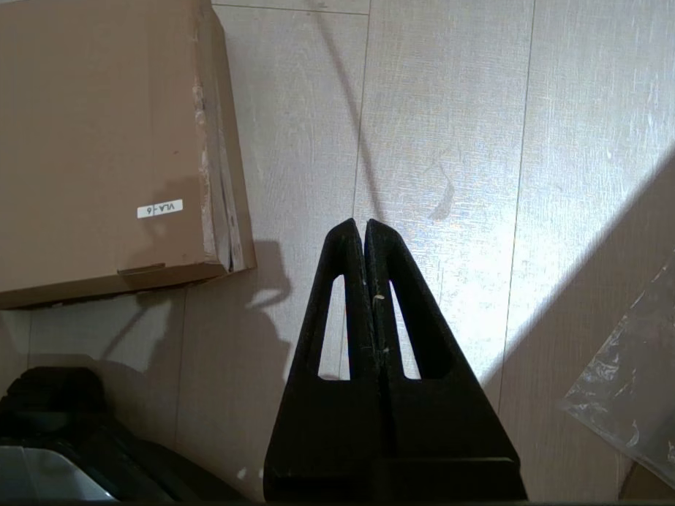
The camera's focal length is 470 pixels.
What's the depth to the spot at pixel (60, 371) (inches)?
The spot at pixel (60, 371) sits about 21.9 inches away.

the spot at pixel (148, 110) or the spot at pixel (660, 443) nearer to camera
Should be the spot at pixel (148, 110).

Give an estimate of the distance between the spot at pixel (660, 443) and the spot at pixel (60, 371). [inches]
Somewhere around 31.2 inches.

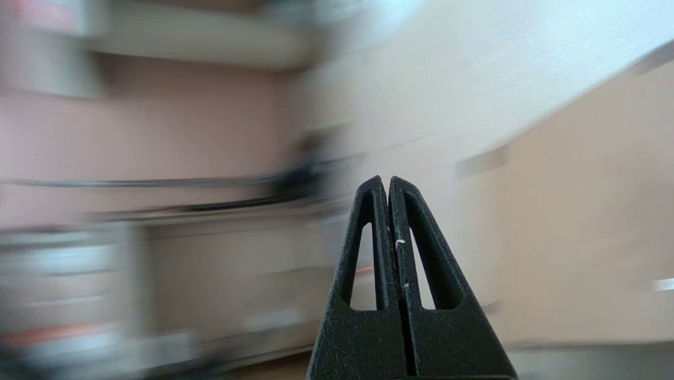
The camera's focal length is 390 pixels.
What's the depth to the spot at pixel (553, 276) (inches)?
The spot at pixel (553, 276) sits about 18.9 inches away.

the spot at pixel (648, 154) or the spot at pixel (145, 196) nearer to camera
Should be the spot at pixel (648, 154).

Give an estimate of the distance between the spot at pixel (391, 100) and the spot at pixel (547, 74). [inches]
Somewhere around 17.7 inches.

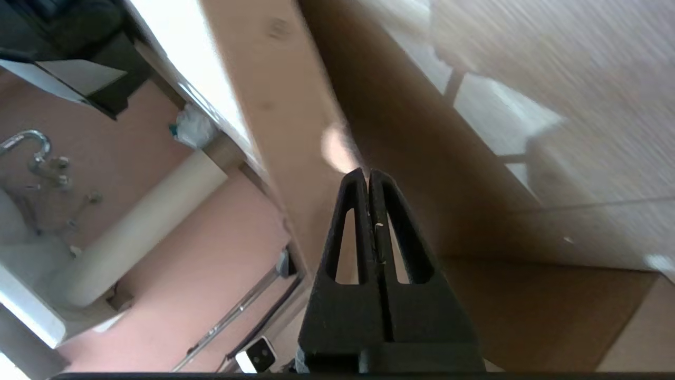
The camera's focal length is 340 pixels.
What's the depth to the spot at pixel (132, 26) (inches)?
The spot at pixel (132, 26) sits about 34.5 inches away.

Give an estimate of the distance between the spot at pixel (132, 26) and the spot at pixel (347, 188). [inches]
Somewhere around 39.8 inches.

